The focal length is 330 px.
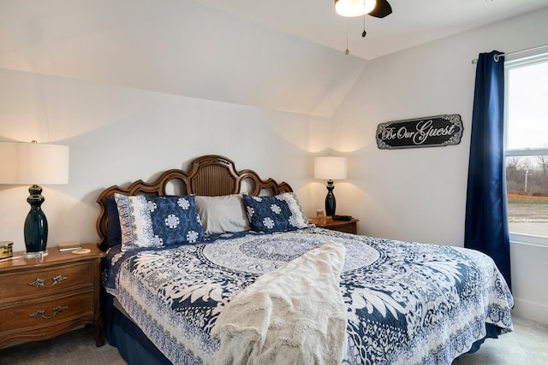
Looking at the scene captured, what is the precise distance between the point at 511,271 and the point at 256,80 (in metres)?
3.05

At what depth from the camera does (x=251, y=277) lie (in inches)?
67.8

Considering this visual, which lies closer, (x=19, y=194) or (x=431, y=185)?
(x=19, y=194)

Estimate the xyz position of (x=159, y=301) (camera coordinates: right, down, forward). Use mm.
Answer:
(-573, 597, 1668)

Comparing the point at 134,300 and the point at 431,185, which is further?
the point at 431,185

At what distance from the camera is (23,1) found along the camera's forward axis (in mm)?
2162

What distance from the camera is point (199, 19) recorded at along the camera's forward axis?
8.90 ft

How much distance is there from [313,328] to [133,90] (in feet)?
8.78

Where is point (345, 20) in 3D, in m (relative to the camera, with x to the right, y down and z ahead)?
(0.62, -1.41, 2.91)

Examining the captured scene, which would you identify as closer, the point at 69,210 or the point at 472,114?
the point at 69,210

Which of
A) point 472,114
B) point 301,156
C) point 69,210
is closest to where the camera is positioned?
point 69,210

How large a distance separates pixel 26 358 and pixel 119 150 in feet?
5.40

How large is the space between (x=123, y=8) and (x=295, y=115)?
2329mm

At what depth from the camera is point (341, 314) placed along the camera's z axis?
4.00 ft

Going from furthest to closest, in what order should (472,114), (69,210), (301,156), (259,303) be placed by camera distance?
(301,156), (472,114), (69,210), (259,303)

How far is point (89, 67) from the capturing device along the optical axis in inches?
106

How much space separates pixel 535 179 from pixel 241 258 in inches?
107

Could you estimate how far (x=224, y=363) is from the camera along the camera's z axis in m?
1.13

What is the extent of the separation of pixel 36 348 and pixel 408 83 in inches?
163

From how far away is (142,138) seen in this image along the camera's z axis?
3.03 m

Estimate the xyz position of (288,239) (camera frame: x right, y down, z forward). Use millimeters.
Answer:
(120, 461, 2670)

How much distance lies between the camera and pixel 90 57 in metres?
2.63

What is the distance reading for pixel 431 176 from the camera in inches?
139
